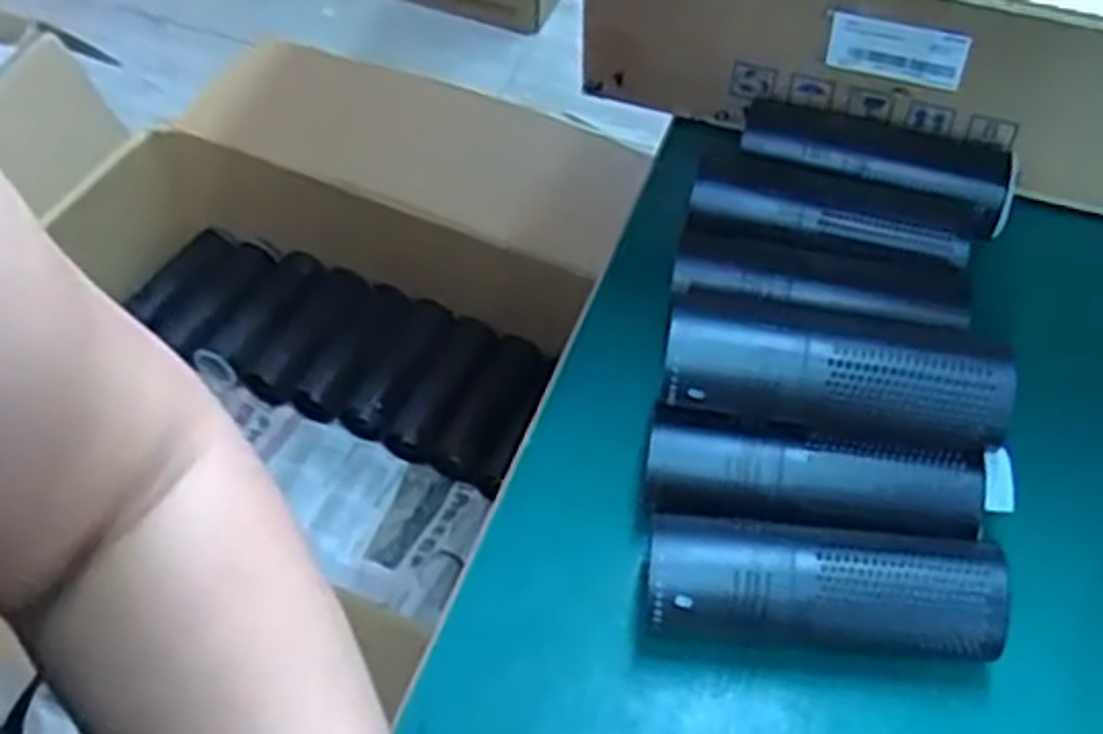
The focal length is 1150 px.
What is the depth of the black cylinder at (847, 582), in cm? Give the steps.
Edge pixels: (644, 573), (1009, 607)
Physical span ≈ 17.2 cm
Span in the image = √((1009 - 644)² + (607 - 573)²) = 367 px
Depth = focal length · physical span / span in the image = 1150 · 17.2 / 367 = 53.9 cm
